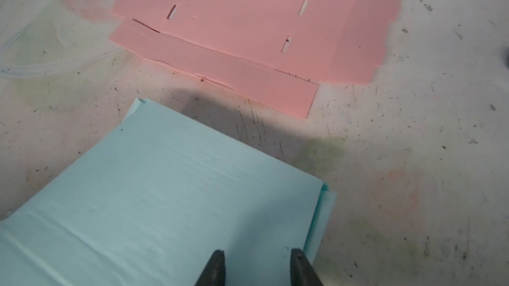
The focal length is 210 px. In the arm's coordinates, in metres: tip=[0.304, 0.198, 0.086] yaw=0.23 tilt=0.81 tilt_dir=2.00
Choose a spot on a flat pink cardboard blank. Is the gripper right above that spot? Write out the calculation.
Flat pink cardboard blank: at (243, 22)
Where the gripper would land: (257, 256)
Error right in the image ≈ -0.025 m
Error up in the image ≈ 0.205 m
Image right, in the arm's axes = (cos(yaw), sin(yaw)) = (cos(0.23), sin(0.23)) = (0.974, 0.228)
Image up, in the arm's axes = (-sin(yaw), cos(yaw)) = (-0.228, 0.974)
Move = error right × image right + error up × image up = -0.025 × (0.974, 0.228) + 0.205 × (-0.228, 0.974) = (-0.071, 0.194) m
New position = tip + move = (0.304, 0.198) + (-0.071, 0.194) = (0.233, 0.392) m
Distance to move = √((-0.071)² + 0.194²) = 0.207 m
Lined up (within 0.02 m)? 0.207 ≥ 0.02, so no
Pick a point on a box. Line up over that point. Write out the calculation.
Box: at (163, 188)
Where the gripper would land: (257, 256)
Error right in the image ≈ -0.056 m
Error up in the image ≈ 0.033 m
Image right, in the arm's axes = (cos(yaw), sin(yaw)) = (cos(0.23), sin(0.23)) = (0.974, 0.228)
Image up, in the arm's axes = (-sin(yaw), cos(yaw)) = (-0.228, 0.974)
Move = error right × image right + error up × image up = -0.056 × (0.974, 0.228) + 0.033 × (-0.228, 0.974) = (-0.062, 0.019) m
New position = tip + move = (0.304, 0.198) + (-0.062, 0.019) = (0.242, 0.217) m
Distance to move = √((-0.062)² + 0.019²) = 0.065 m
Lined up before the move (within 0.02 m)? 0.065 ≥ 0.02, so no
